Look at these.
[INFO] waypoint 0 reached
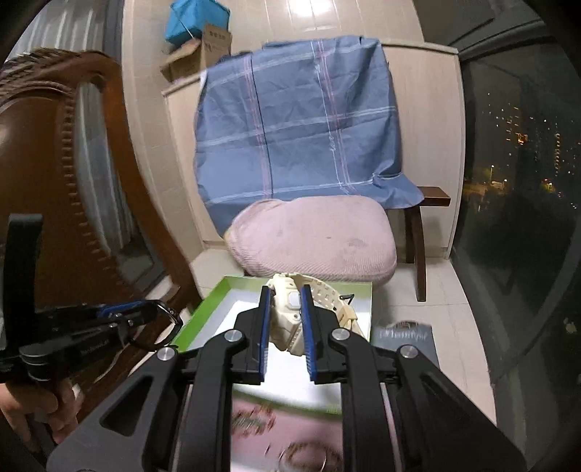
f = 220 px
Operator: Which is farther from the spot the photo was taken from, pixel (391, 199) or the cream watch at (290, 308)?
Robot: pixel (391, 199)
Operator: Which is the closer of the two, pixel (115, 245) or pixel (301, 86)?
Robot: pixel (301, 86)
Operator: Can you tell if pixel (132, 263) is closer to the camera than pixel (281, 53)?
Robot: No
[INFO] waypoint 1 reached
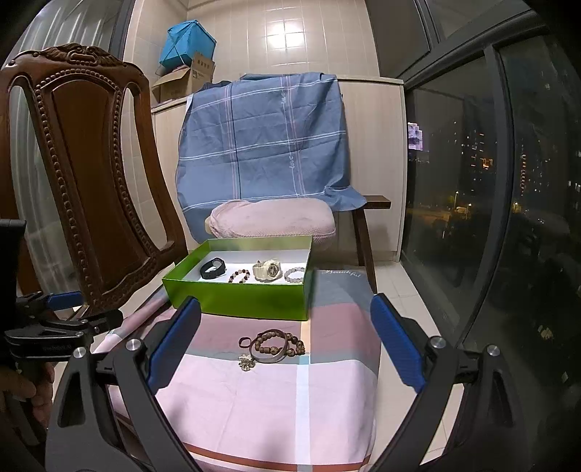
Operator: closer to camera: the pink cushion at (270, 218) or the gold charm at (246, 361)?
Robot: gold charm
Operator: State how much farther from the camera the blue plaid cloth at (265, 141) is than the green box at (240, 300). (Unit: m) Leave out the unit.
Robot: 0.763
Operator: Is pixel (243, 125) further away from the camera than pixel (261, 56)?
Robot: No
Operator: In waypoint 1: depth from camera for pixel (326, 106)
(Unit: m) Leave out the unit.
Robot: 1.024
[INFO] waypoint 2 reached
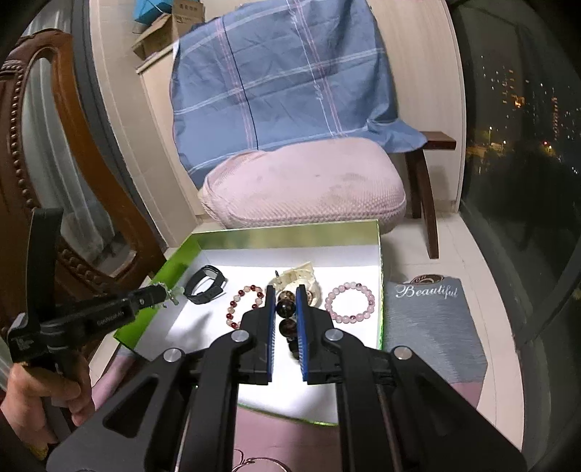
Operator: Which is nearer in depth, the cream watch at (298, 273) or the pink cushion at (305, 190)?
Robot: cream watch
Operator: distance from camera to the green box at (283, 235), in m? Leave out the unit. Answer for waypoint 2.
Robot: 0.284
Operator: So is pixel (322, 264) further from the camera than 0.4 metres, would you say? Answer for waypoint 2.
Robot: No
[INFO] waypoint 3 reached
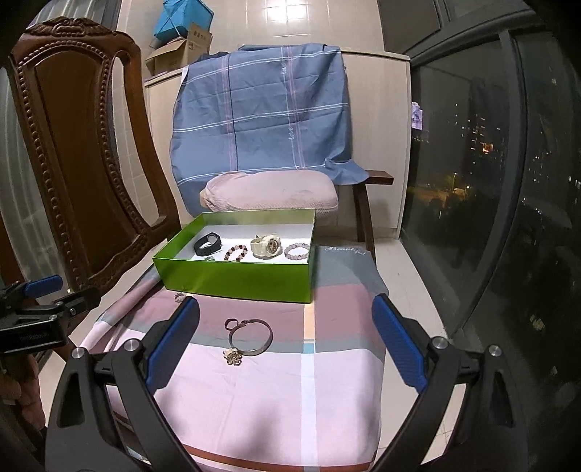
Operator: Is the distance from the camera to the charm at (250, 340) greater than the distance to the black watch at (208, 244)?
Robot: No
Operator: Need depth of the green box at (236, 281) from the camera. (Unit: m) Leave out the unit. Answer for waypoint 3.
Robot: 0.330
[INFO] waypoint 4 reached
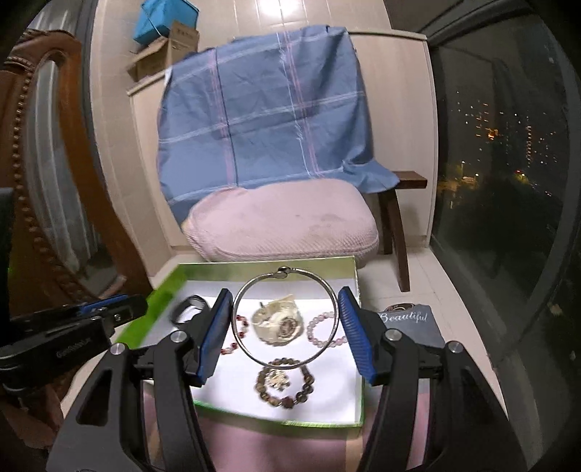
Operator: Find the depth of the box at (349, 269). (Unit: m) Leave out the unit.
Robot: 0.281
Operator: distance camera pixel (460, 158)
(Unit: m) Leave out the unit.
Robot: 0.698
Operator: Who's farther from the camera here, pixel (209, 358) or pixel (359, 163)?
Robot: pixel (359, 163)
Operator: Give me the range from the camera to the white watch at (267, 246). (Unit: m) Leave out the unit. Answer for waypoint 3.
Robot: 0.437
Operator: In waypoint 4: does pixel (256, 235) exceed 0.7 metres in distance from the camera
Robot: No
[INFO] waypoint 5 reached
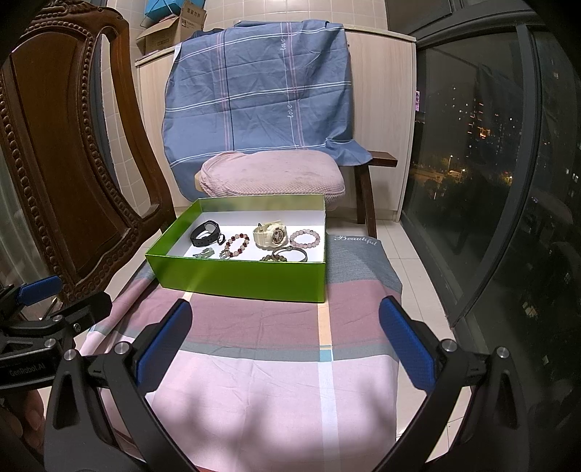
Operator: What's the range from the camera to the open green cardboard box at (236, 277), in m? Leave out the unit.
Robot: 0.292
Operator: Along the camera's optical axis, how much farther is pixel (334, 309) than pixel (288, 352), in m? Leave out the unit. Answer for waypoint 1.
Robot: 0.078
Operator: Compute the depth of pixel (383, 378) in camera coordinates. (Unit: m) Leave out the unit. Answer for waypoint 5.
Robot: 0.194
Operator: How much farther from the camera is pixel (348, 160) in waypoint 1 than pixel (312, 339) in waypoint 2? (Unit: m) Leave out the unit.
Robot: 1.047
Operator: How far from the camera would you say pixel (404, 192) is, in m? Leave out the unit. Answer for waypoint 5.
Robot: 1.163
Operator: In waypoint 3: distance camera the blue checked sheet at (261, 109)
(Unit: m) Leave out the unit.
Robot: 1.007
